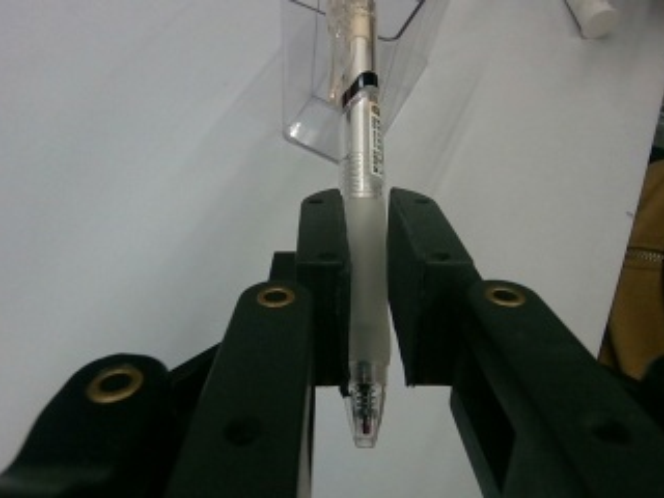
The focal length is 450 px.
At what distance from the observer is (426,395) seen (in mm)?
235

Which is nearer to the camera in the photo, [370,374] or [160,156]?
[370,374]

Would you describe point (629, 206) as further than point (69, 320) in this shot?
Yes

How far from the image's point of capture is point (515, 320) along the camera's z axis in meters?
0.071

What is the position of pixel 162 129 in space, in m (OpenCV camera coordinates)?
(-0.111, -0.079, 0.296)

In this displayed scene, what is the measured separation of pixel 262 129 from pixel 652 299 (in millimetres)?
283

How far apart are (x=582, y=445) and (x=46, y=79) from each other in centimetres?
36.8

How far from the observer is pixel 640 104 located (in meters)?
0.347

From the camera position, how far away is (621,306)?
0.308 metres

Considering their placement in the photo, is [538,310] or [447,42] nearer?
[538,310]

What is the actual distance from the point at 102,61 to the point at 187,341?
21.8cm

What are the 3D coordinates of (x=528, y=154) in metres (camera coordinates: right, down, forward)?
(0.138, -0.066, 0.315)

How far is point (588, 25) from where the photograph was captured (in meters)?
0.365

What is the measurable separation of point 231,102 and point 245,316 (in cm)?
27.1

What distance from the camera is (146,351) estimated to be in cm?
23.2

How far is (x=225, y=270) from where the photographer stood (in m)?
0.257

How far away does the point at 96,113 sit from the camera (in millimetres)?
298
